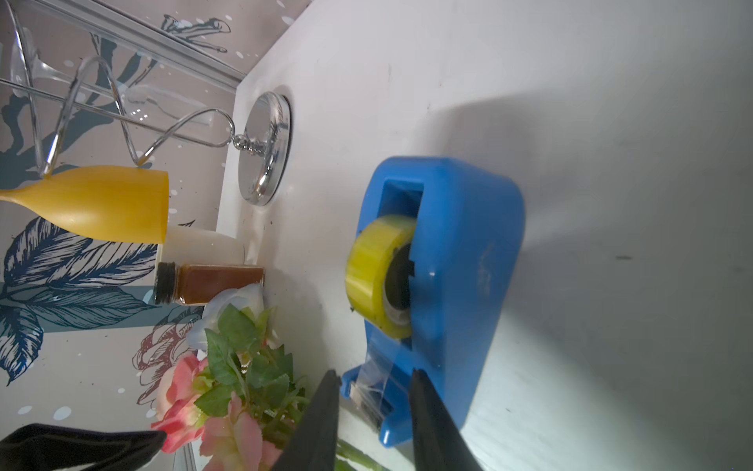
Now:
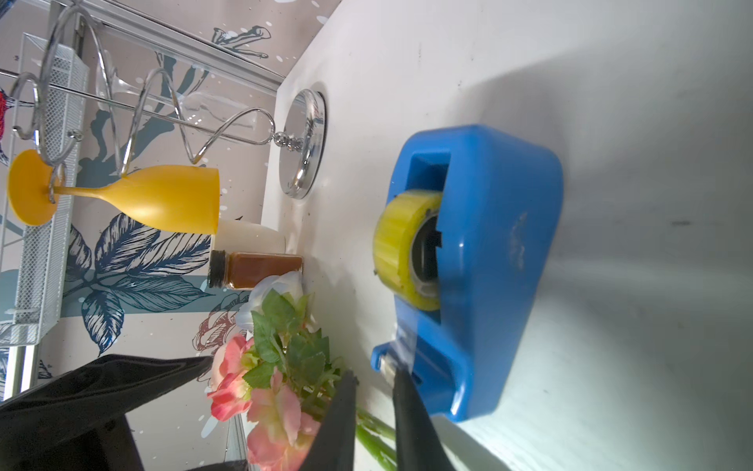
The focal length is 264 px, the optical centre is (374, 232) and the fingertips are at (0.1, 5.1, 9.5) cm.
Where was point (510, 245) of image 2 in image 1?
[478, 274]
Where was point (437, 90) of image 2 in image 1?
[406, 111]
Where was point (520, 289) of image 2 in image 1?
[486, 313]
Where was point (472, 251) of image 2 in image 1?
[443, 281]
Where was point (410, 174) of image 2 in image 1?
[382, 199]
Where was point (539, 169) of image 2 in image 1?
[503, 201]
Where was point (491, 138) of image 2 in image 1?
[461, 172]
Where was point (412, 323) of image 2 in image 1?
[384, 349]
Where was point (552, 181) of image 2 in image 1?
[514, 212]
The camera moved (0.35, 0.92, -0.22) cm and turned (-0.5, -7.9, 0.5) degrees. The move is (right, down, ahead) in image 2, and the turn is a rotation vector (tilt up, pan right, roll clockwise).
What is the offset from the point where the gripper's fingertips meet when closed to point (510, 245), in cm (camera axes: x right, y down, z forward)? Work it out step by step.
In image 1: (478, 274)
Lens distortion: small, but non-square pixels can throw off triangulation
Depth ≈ 9.9 cm
Right of the camera = (x − centre x) × depth ÷ focal length = (510 − 374) × 9.9 ÷ 264 = 5.1 cm
Down from the camera = (y − centre y) × depth ÷ focal length = (245 − 232) × 9.9 ÷ 264 = 0.5 cm
Offset = (right, down, depth) − fingertips = (5.1, 0.5, 9.9) − (0.1, 5.1, 9.5) = (5.0, -4.6, 0.4) cm
Is that point where the fingertips would close? no
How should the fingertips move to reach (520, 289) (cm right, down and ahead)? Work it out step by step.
In image 1: (486, 313)
Lens distortion: small
Without the rotation = (486, 313) rotated by (0.5, 7.9, -0.5) degrees = (532, 315)
Parallax in y = 315 − 289 = 26 px
Pixels from centre = 315 − 232 = 83 px
Depth = (focal length × move down − pixels from centre × move ahead) ÷ parallax = (264 × 0.92 − 83 × (-0.22)) ÷ 26 = (242.88 − (-18.26)) ÷ 26 = 261.14 ÷ 26 = 10.0 cm
Right of the camera ≈ 5.5 cm
Down from the camera ≈ 2.0 cm
Offset = (right, down, depth) − fingertips = (5.5, 2.0, 10.0) − (0.1, 5.1, 9.5) = (5.4, -3.1, 0.5) cm
Is that point where the fingertips would close? no
